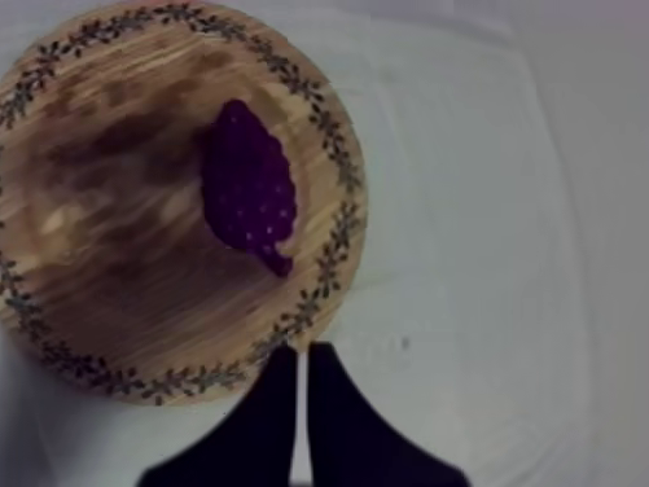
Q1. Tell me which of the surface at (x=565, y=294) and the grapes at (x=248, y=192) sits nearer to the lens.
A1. grapes at (x=248, y=192)

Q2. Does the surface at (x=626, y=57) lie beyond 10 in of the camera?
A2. yes

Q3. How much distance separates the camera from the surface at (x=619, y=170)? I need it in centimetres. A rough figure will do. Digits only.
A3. 46

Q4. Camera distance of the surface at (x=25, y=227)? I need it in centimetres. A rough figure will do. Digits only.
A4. 30

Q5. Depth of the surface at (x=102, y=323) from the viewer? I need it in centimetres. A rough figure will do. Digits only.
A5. 32

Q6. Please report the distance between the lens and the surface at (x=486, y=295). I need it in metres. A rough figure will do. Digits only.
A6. 0.45

